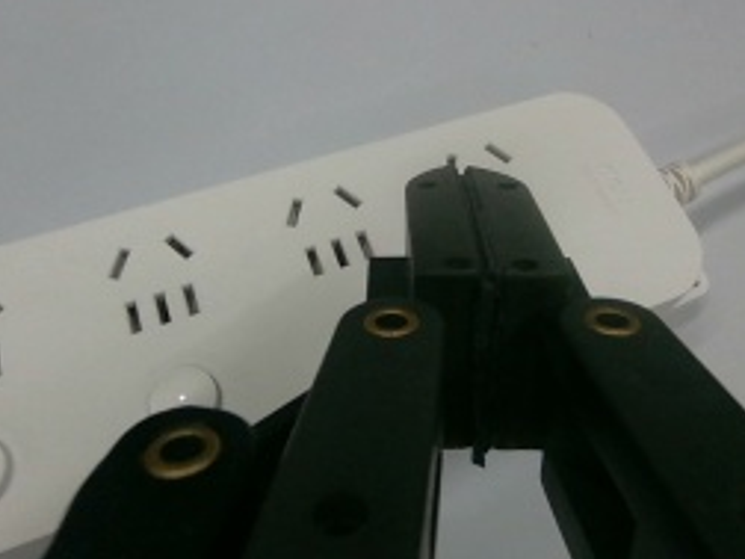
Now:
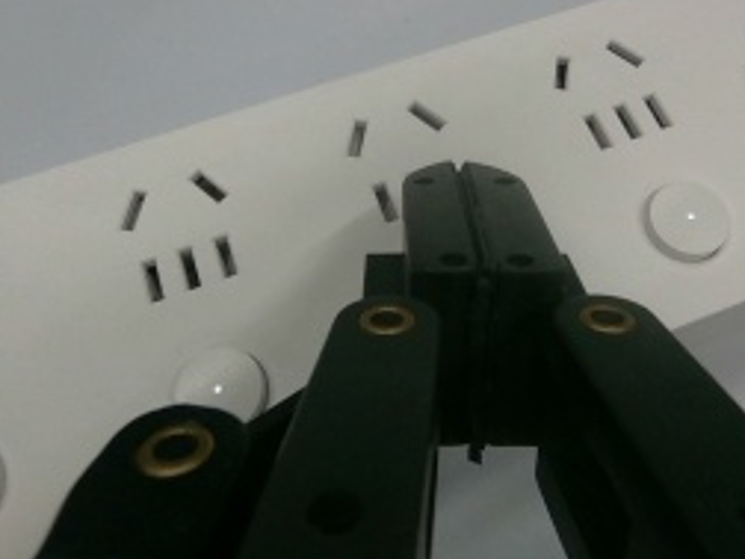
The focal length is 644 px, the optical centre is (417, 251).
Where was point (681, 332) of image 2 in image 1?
hidden
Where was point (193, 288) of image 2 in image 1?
[165, 323]
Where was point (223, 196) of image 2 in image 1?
[190, 254]
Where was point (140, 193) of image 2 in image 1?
[125, 250]
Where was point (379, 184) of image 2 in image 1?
[311, 248]
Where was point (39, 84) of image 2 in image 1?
[33, 159]
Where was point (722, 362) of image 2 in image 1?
hidden
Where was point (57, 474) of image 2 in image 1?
[54, 463]
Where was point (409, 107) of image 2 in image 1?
[334, 190]
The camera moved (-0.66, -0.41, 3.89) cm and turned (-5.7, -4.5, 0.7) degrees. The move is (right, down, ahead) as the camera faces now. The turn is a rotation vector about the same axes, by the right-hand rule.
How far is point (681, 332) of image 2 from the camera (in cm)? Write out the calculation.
Same point in image 1: hidden, so can't triangulate
Estimated depth ≈ 10.9 cm
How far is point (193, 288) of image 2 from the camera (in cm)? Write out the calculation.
Same point in image 1: (165, 323)
Lens distortion: small
With the camera's turn undone = (165, 323) rotated by (5.7, 4.5, -0.7) degrees = (224, 260)
Disparity in x = 224 − 193 = 31 px
Pixels from centre = 224 − 417 = -193 px
Depth = (focal length × move right − pixels from centre × move ahead) ÷ disparity = (644 × (-0.66) − (-193) × 3.89) ÷ 31 = (-425.04 − (-750.77)) ÷ 31 = 325.73 ÷ 31 = 10.5 cm
